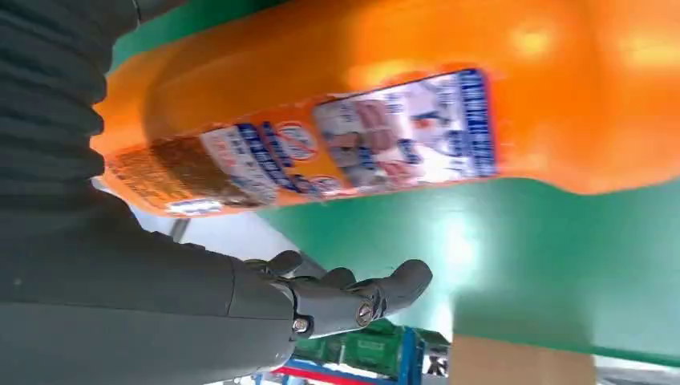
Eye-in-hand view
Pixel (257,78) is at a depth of 4.4 inches.
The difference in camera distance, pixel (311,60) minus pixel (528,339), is -18.4 inches.
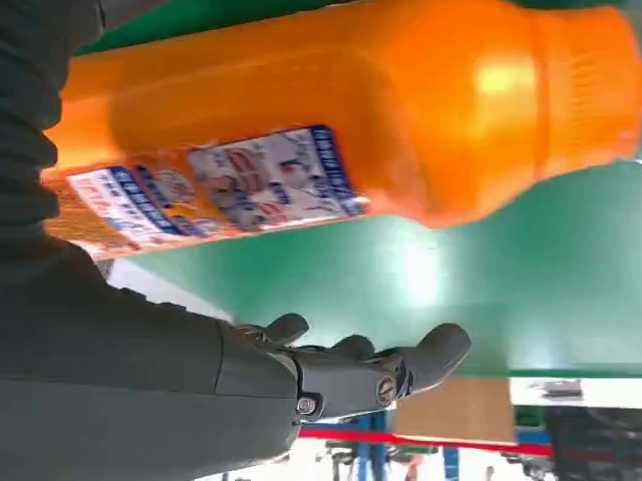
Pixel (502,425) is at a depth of 28.9 inches.
